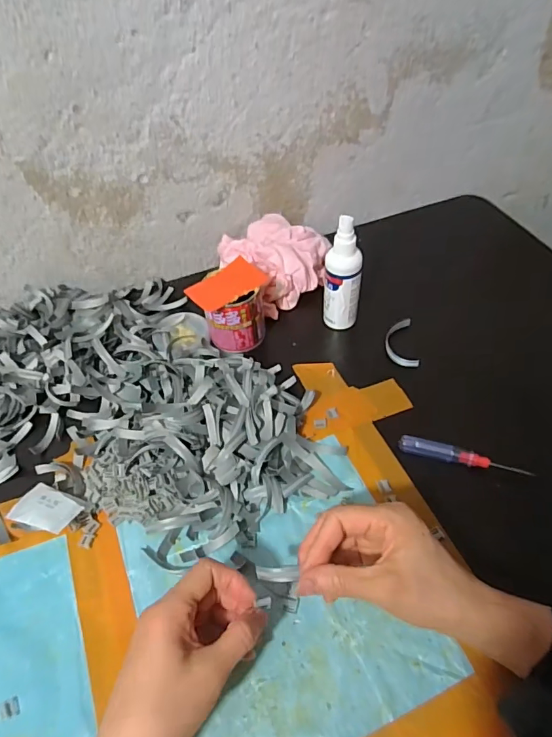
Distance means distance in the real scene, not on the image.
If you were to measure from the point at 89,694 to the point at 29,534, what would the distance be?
153 millimetres

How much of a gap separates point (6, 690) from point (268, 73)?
2.009ft

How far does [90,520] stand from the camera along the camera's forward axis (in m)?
0.398

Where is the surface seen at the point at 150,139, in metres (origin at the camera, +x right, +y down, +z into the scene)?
(-0.133, -0.236, 0.519)

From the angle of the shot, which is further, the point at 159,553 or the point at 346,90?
the point at 346,90

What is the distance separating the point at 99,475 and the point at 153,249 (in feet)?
1.000

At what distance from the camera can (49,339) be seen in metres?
0.508

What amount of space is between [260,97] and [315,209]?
0.157 m

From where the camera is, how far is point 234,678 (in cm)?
30.9

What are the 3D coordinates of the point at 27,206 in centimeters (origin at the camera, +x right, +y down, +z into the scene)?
(-26.3, -16.6, 51.3)

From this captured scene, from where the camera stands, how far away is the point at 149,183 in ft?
1.793

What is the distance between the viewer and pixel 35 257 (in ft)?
1.796

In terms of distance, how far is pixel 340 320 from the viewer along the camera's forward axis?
21.22 inches

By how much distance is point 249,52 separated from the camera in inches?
19.82

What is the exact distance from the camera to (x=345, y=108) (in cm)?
58.0

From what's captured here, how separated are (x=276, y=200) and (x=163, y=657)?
1.773 feet

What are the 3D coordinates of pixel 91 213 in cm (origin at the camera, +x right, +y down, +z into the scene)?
(-20.8, -16.9, 54.5)

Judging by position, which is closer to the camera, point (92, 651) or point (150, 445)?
point (92, 651)

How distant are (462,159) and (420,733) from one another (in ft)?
2.320

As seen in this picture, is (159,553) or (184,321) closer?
(159,553)

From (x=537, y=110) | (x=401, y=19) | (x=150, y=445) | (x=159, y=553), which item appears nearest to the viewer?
(x=159, y=553)

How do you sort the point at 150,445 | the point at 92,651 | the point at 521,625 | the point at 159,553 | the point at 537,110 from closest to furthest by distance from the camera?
the point at 521,625 < the point at 92,651 < the point at 159,553 < the point at 150,445 < the point at 537,110

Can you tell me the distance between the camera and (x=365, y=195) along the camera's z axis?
668 mm
